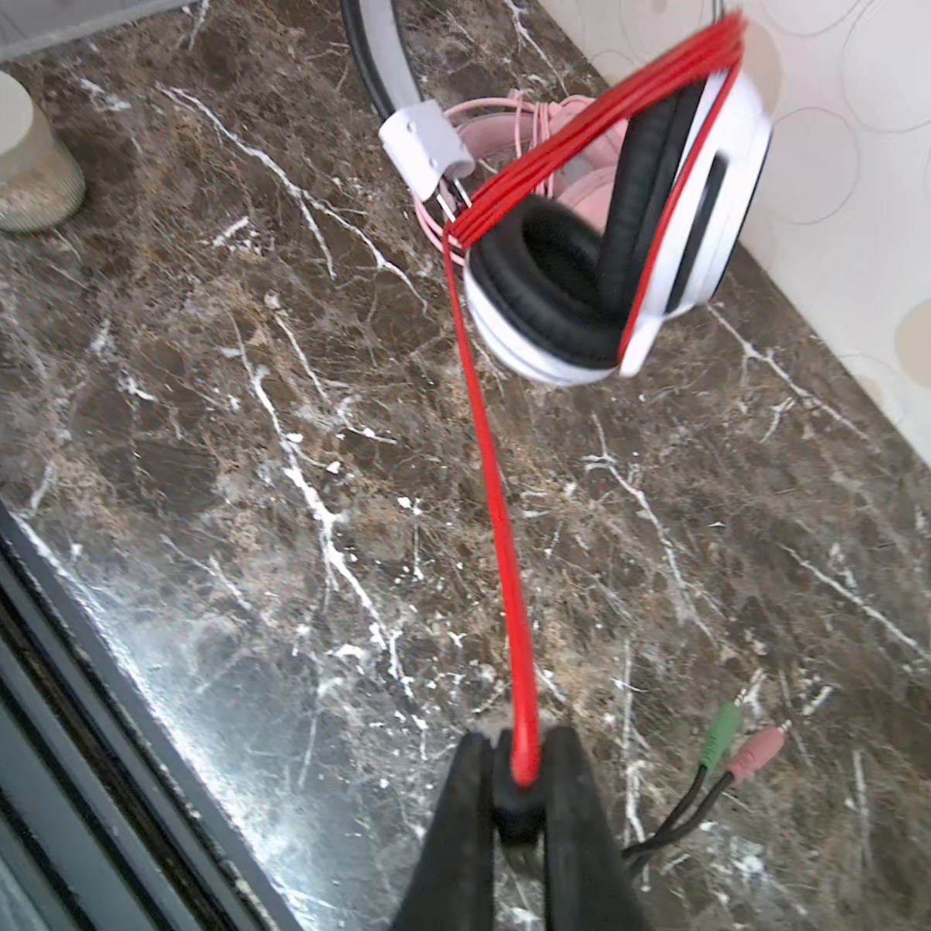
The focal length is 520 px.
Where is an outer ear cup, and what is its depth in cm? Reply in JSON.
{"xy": [652, 153], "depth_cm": 21.2}
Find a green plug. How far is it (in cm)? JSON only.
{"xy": [725, 728], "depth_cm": 44.5}
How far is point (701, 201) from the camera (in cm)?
21.4
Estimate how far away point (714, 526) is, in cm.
50.5
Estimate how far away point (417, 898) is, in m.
0.060
